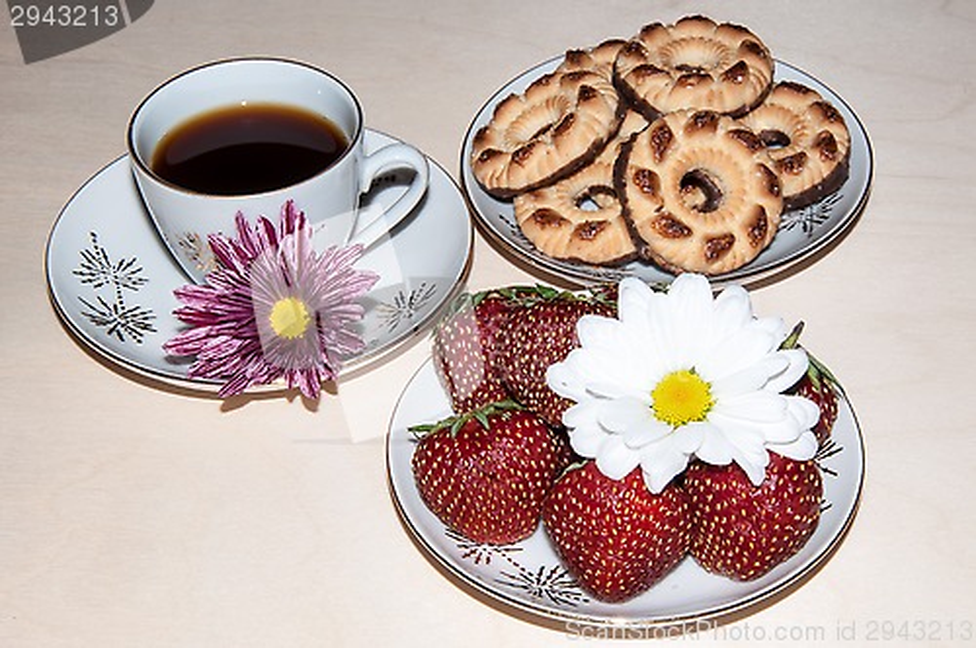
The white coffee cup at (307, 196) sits 26 inches from the camera.
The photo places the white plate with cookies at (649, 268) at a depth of 27 inches.
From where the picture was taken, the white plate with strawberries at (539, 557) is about 24 inches away.
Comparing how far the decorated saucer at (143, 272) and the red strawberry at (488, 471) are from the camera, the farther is the decorated saucer.
